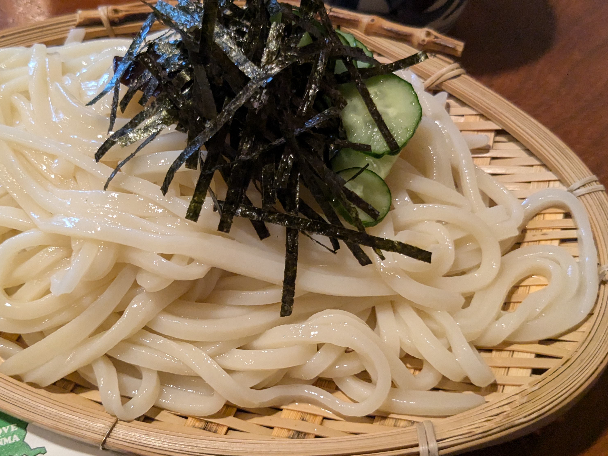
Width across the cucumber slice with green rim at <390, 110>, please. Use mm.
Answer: 25 mm
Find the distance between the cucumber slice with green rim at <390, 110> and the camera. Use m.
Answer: 0.177 m
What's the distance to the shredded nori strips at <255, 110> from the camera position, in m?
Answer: 0.159 m
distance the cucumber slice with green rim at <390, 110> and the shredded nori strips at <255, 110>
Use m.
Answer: 0.046 m
